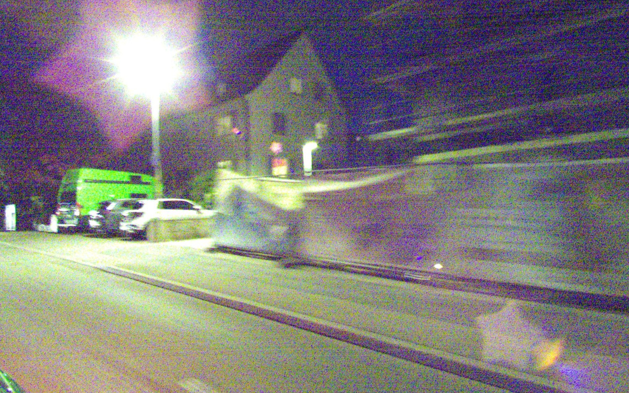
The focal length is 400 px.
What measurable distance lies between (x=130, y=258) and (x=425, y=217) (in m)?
7.90

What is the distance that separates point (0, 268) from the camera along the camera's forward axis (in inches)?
385

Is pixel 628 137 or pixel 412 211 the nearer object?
pixel 412 211

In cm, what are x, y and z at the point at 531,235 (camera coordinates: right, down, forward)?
(309, 54, 557)

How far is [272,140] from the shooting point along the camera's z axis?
2465 centimetres

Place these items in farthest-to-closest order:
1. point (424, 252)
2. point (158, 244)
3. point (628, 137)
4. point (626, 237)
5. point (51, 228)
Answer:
point (51, 228)
point (158, 244)
point (628, 137)
point (424, 252)
point (626, 237)

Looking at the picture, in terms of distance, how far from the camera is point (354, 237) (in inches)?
298

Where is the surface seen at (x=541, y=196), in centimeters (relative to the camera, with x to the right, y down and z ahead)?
(314, -1, 538)

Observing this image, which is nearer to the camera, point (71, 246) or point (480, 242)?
point (480, 242)

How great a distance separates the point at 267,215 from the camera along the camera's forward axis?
9.42m

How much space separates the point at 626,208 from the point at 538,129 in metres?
6.20

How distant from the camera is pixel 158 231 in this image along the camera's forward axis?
14009 mm

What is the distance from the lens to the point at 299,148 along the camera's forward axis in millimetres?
26323

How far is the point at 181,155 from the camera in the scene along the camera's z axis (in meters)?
28.9

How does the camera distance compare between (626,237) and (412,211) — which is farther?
(412,211)

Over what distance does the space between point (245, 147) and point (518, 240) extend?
64.7 feet

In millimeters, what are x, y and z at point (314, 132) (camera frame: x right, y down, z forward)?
(28, -4291, 27397)

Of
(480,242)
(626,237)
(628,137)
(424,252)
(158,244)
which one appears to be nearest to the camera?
(626,237)

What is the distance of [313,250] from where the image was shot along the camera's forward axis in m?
8.35

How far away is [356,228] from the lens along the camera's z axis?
753 cm

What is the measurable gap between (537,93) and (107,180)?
19.2 meters

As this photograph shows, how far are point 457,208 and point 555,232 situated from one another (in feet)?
4.51

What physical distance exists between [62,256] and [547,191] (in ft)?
40.9
